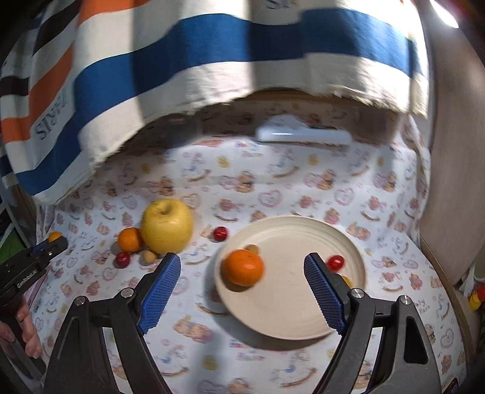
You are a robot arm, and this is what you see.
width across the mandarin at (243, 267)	0.047 m.
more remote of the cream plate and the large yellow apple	The large yellow apple.
